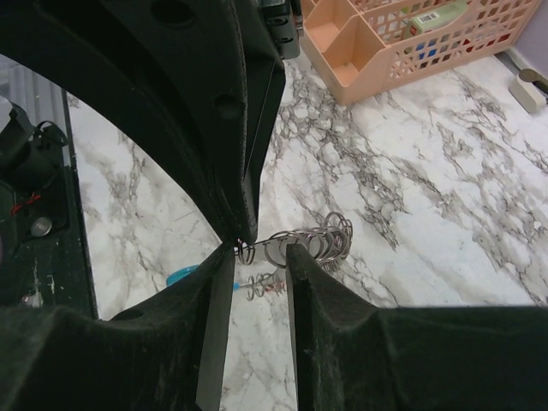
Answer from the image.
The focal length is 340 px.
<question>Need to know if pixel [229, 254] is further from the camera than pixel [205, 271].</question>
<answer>yep</answer>
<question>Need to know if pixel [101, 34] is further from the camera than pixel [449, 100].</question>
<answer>nope</answer>
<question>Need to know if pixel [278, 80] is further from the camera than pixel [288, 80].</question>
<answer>nope</answer>
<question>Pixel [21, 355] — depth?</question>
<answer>31 mm from the camera.</answer>
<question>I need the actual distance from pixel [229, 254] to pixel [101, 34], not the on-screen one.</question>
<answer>They're about 81 mm apart.</answer>
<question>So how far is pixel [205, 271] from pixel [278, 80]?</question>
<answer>That's roughly 89 mm.</answer>
